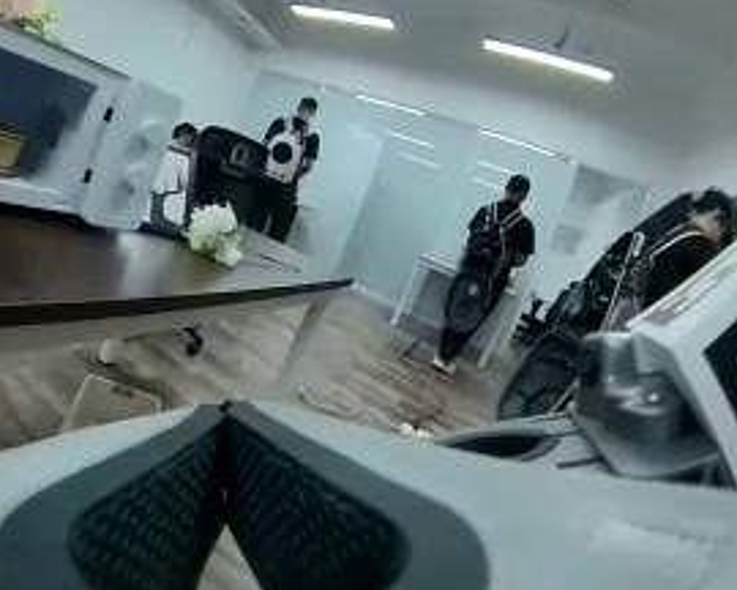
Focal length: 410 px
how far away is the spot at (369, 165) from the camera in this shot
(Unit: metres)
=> About 4.77 metres
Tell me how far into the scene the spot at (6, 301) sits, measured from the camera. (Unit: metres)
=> About 0.27 metres
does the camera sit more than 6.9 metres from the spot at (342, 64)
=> No
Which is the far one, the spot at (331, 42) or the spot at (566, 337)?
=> The spot at (331, 42)
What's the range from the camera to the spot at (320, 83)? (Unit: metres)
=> About 4.77 metres
